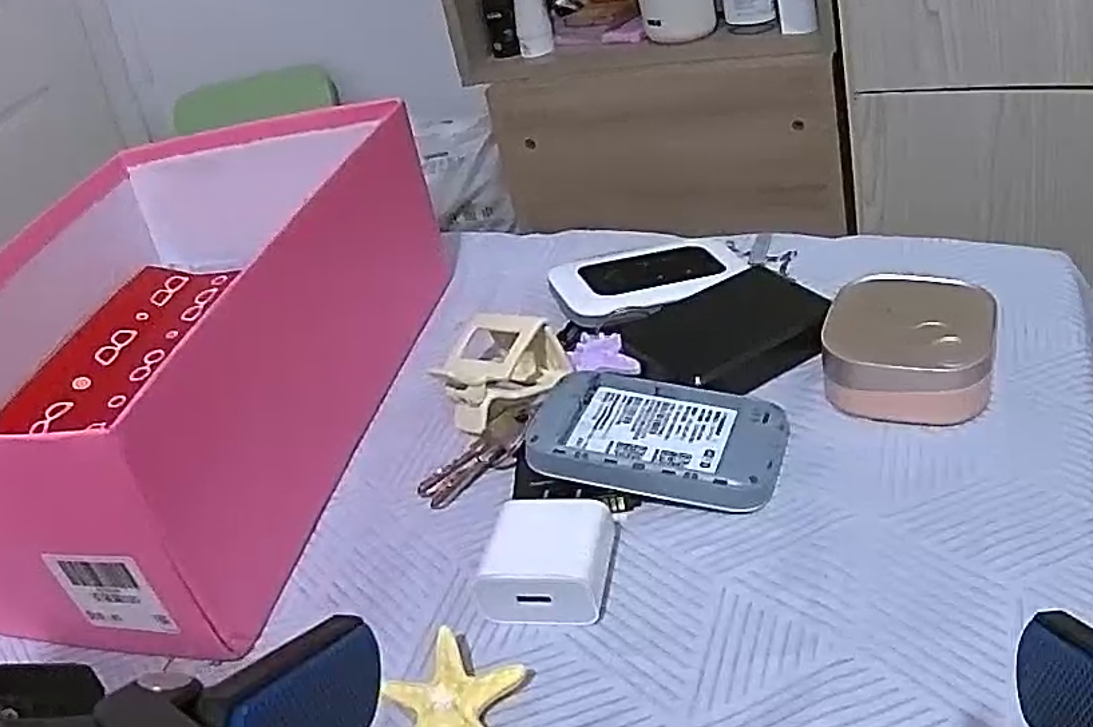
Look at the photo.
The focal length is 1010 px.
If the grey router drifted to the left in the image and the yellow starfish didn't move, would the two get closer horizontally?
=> yes
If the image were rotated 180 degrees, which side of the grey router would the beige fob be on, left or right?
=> right
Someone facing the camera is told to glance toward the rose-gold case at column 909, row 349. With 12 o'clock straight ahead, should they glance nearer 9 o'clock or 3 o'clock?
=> 9 o'clock
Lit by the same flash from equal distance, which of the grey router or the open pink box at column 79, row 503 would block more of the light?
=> the open pink box
